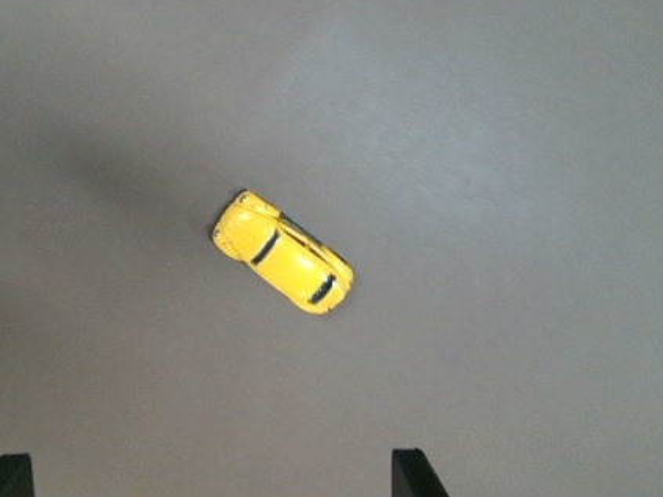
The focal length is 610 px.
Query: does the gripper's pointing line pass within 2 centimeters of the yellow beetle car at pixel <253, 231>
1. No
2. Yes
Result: 1. No
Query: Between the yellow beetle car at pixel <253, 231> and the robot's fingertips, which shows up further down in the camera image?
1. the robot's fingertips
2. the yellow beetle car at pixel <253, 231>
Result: 1. the robot's fingertips
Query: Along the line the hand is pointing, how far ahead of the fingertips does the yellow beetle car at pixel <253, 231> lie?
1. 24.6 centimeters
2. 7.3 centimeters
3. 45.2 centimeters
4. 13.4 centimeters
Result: 1. 24.6 centimeters
